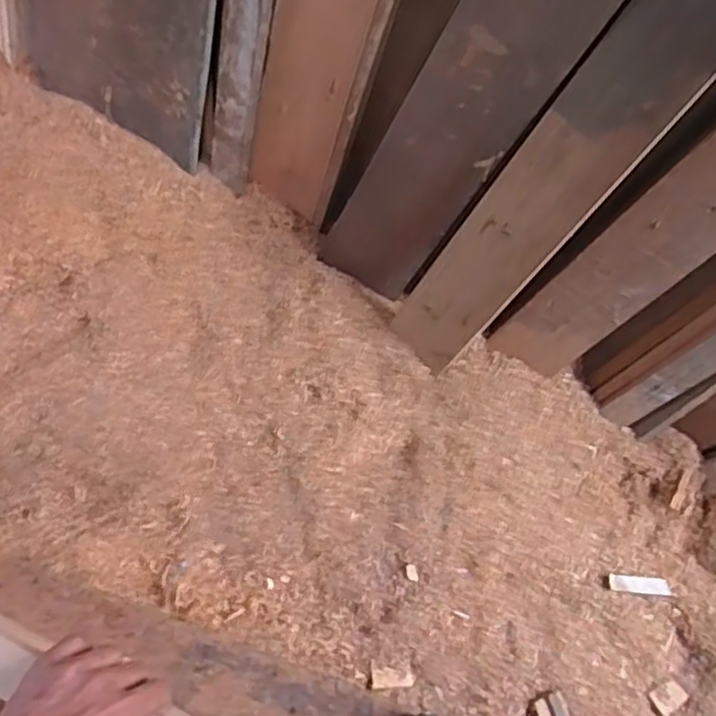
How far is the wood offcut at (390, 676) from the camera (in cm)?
86.1
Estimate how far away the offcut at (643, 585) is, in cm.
100.7
